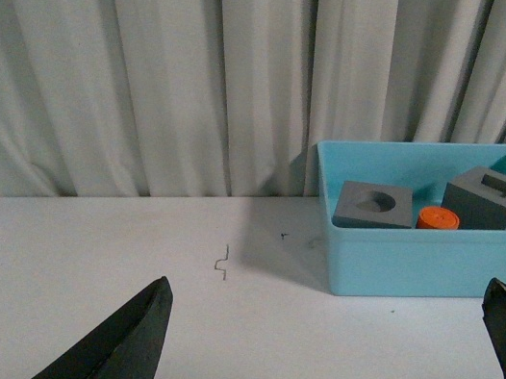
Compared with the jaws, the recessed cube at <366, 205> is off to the right.
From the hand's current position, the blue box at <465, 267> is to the right.
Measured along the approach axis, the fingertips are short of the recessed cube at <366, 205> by 340 mm.
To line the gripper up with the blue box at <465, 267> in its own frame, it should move 193 mm right and 207 mm down.
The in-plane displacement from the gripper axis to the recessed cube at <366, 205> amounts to 96 mm right and 177 mm down.
